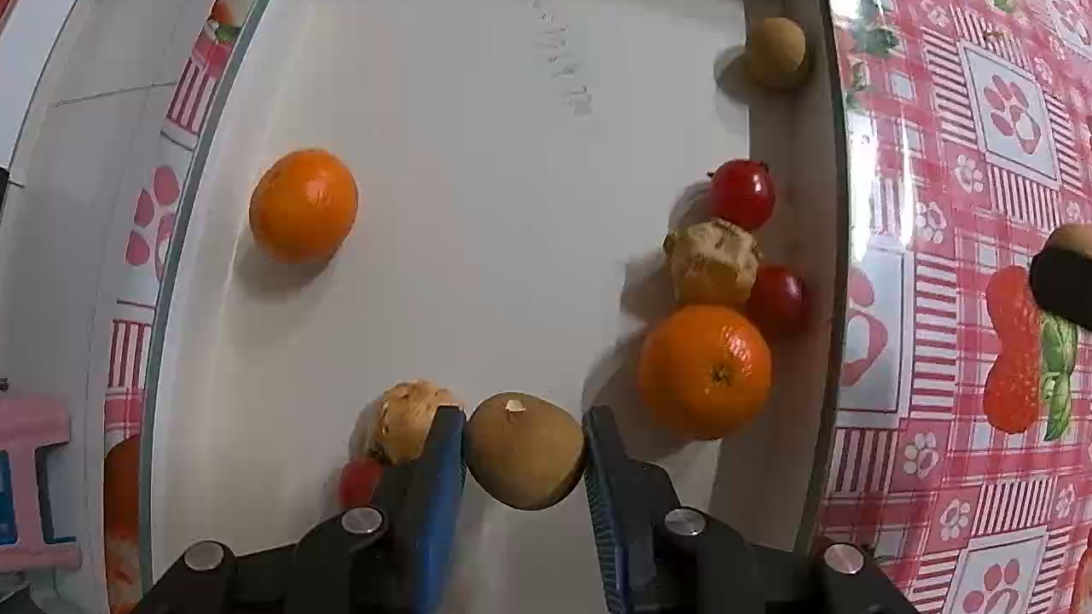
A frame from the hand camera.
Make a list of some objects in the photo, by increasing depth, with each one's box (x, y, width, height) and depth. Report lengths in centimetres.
1. red cherry tomato: [338, 458, 44, 52], 14.3 cm
2. red cherry tomato: [746, 264, 63, 72], 15.0 cm
3. red cherry tomato: [709, 159, 66, 71], 15.1 cm

